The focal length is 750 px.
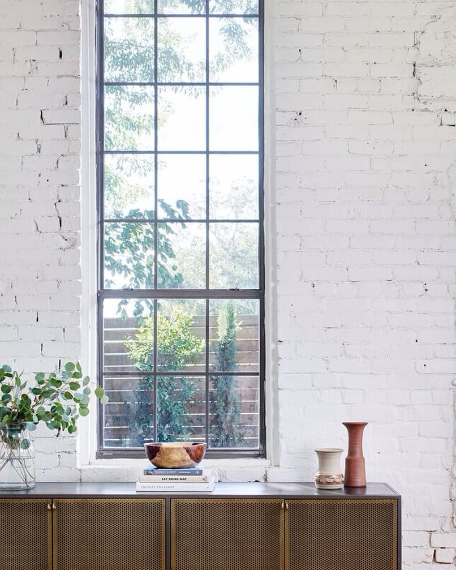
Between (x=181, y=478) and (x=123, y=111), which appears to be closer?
(x=181, y=478)

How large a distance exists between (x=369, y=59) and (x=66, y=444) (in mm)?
2436

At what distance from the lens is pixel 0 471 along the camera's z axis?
3409mm

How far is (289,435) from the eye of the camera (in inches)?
144

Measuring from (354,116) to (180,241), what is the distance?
1.09 metres

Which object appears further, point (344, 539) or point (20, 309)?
point (20, 309)

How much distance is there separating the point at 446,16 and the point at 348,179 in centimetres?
95

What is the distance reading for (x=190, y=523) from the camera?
322 centimetres

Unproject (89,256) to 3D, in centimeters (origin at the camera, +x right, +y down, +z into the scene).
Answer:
(-71, -14, 387)

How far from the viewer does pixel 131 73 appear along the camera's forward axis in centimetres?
398

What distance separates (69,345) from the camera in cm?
374

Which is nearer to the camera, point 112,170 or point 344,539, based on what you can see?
point 344,539

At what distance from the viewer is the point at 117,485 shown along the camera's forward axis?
137 inches

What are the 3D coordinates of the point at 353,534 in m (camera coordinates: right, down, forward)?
(0.54, 1.08, 3.19)

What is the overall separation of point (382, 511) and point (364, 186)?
1.57 metres

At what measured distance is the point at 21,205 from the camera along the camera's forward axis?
378cm

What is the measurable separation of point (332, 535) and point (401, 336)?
1043 mm

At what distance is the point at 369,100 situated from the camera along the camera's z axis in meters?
3.75

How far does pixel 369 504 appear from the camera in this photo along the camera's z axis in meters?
3.21

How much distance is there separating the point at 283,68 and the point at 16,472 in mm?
2330

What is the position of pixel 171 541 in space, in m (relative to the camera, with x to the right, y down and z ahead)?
(-0.24, 1.11, 3.21)
